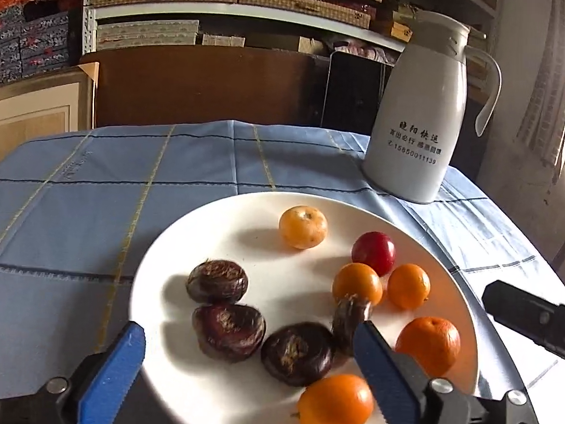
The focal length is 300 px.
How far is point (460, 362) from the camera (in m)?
0.16
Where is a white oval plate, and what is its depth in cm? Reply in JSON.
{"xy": [235, 409], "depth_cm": 14.9}
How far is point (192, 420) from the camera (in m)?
0.12
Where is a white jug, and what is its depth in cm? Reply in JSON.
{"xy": [415, 133], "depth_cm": 34.7}
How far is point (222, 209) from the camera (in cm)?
26.1
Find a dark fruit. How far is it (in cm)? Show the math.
Pixel: (230, 331)
Edge pixels: (195, 333), (265, 333)
Size in pixels = 265 - 195 = 70 px
Real size ≈ 4.1 cm
Distance = focal length × real size / size in pixels = 300 × 4.1 / 70 = 17.6 cm
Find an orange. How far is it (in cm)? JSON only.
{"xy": [431, 339], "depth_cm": 15.4}
